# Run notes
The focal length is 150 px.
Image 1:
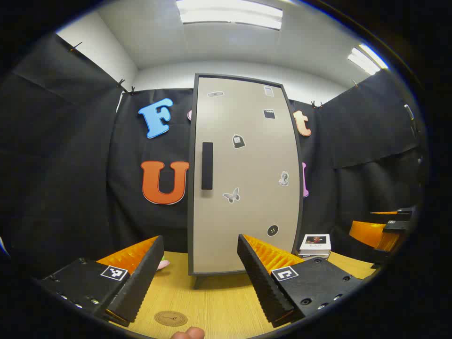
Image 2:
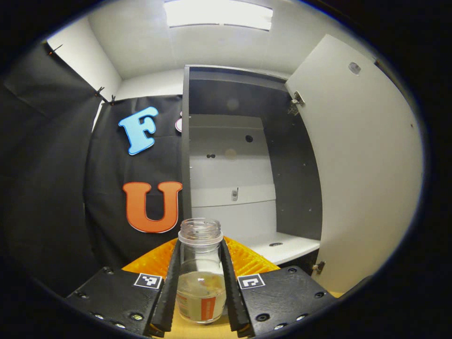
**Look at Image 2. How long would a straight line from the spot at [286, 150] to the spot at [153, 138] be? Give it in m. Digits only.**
0.685

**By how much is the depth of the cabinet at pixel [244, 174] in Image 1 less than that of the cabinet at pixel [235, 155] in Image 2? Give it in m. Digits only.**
0.140

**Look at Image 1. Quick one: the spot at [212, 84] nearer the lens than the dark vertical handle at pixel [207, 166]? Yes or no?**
No

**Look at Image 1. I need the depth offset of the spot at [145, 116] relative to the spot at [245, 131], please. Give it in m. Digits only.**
0.418

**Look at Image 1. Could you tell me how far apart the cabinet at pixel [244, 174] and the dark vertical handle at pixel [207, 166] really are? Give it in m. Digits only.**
0.117

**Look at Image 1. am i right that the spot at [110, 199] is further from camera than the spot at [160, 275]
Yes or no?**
Yes

